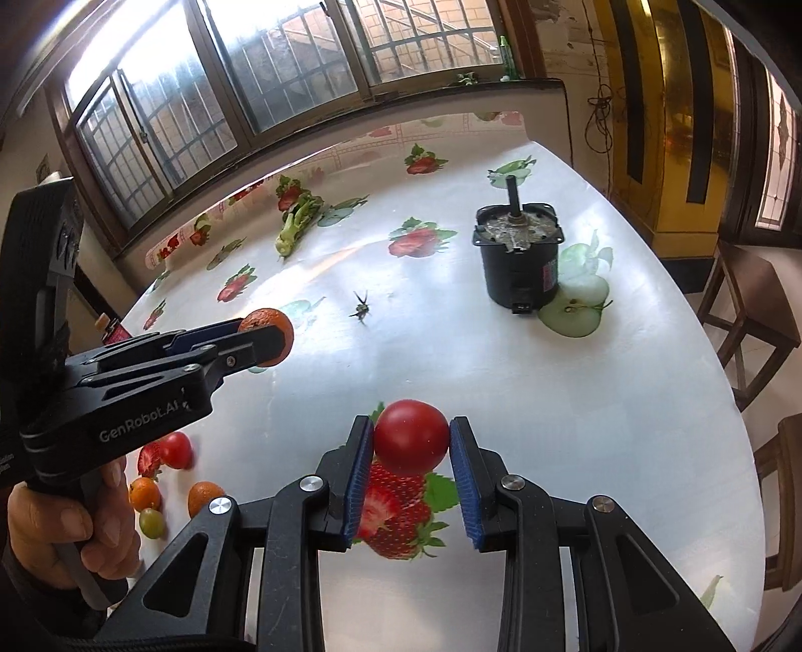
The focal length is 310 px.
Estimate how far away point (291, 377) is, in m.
0.237
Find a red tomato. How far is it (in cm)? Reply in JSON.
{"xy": [410, 435], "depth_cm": 11.1}
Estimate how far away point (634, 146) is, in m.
0.766
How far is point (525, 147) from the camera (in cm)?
41.0
